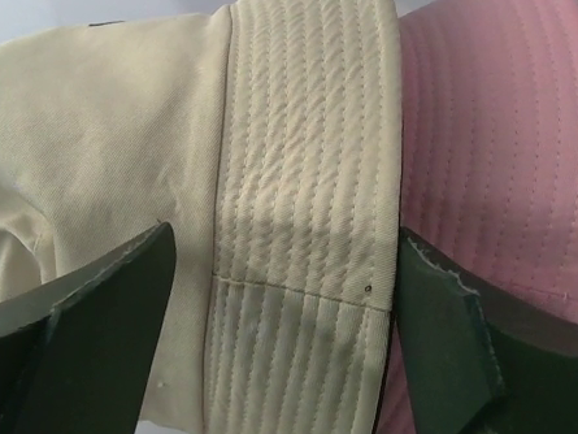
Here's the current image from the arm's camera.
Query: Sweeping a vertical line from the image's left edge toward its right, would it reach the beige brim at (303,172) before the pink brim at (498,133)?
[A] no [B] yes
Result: [B] yes
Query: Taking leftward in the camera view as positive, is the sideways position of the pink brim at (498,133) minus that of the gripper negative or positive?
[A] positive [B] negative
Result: [B] negative
